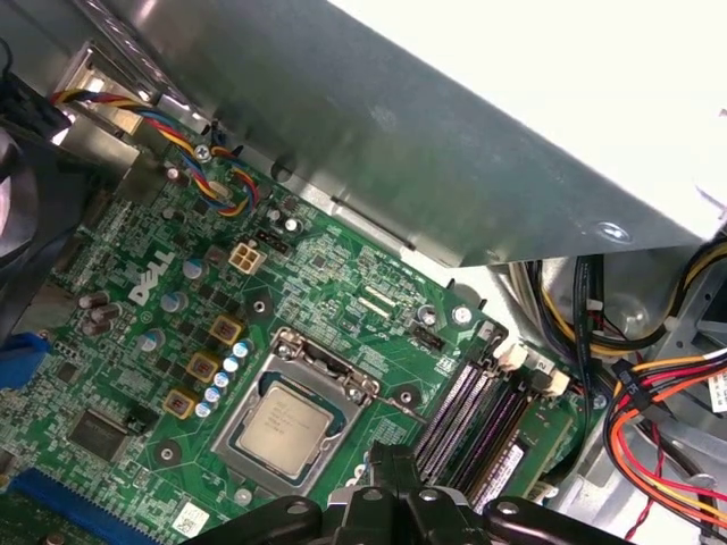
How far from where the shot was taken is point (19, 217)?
0.14 meters

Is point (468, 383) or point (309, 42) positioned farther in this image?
point (468, 383)

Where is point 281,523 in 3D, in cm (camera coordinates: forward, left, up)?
(9.2, 1.7, -5.1)

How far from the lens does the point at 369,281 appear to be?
198 millimetres

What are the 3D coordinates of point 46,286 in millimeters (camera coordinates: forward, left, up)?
(178, 127, -3)

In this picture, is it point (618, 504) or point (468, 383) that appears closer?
point (468, 383)

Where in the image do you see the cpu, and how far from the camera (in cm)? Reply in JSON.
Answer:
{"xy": [287, 425], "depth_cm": 19.0}

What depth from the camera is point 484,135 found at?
0.07m

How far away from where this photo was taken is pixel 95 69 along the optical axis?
0.531 ft

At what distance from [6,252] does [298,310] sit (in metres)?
0.10

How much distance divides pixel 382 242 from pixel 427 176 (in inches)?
4.08

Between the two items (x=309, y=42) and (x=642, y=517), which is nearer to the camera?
(x=309, y=42)

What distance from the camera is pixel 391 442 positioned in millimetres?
198

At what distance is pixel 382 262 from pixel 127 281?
11.1cm

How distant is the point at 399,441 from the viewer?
19.8 centimetres

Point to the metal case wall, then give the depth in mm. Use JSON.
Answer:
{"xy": [454, 147], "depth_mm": 76}

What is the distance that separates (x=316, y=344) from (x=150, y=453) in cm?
8.7

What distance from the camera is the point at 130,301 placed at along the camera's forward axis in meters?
0.19

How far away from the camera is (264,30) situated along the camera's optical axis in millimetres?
76
